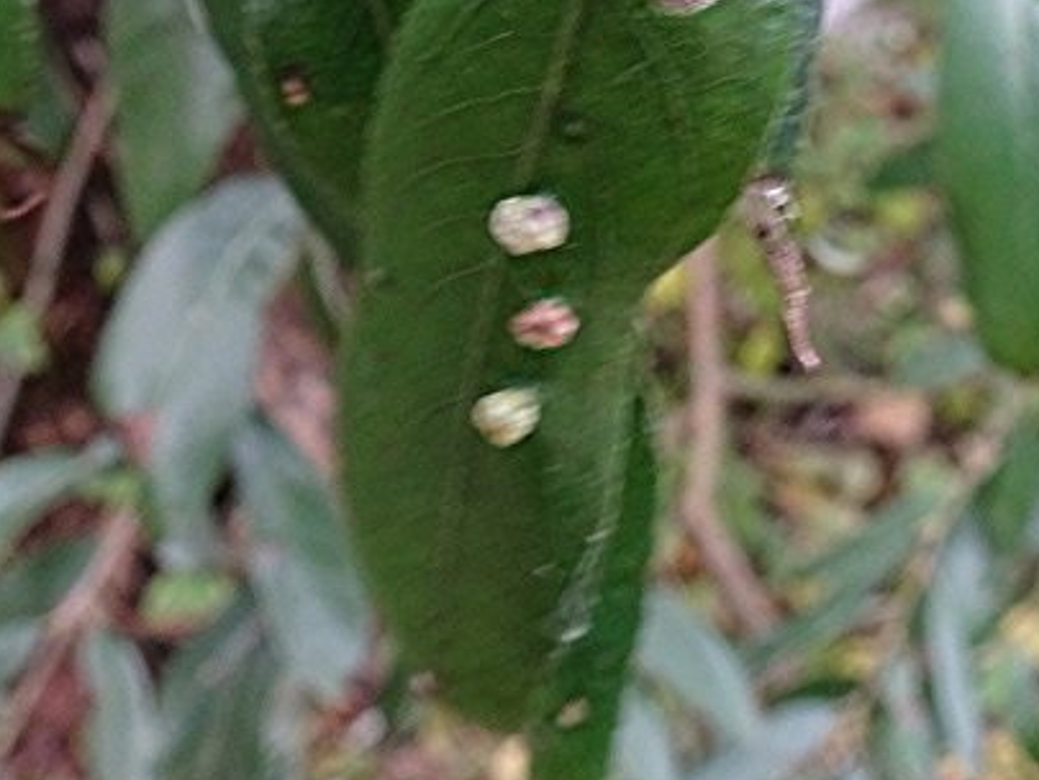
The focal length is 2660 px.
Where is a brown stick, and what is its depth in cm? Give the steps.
Position in the image: (711, 450)
Edge pixels: (691, 255), (747, 629)
Apparent size = sqrt((747 - 691)^2 + (629 - 255)^2) = 378 px
Real size: about 5.2 cm
Depth = focal length * real size / apparent size = 2660 * 5.2 / 378 = 36.6 cm
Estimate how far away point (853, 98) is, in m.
0.485
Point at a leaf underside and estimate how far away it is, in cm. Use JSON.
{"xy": [537, 124], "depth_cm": 15.3}
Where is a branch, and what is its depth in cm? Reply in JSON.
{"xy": [37, 288], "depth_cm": 33.3}
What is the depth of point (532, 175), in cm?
15.4
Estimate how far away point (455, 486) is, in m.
0.164
